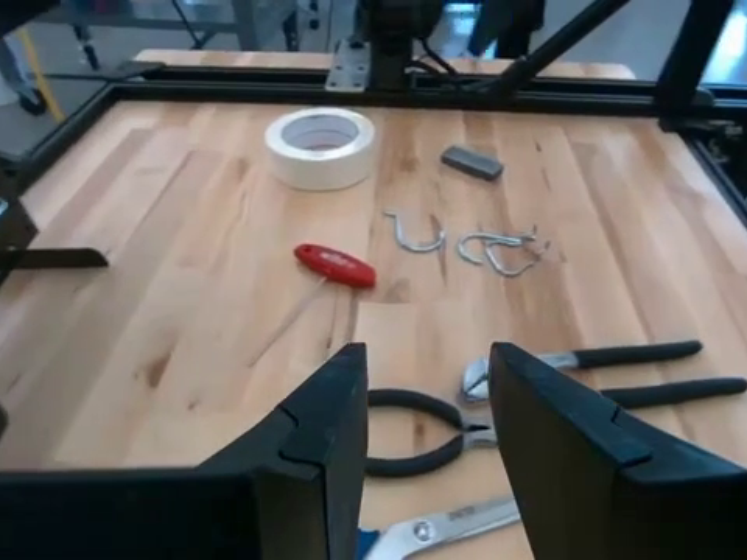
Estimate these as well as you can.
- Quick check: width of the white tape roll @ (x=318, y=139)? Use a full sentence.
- The real width of the white tape roll @ (x=318, y=139) is roughly 0.105 m.
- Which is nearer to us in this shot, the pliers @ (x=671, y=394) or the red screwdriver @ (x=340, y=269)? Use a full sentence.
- The pliers @ (x=671, y=394) and the red screwdriver @ (x=340, y=269) differ in depth, and the closer of them is the pliers.
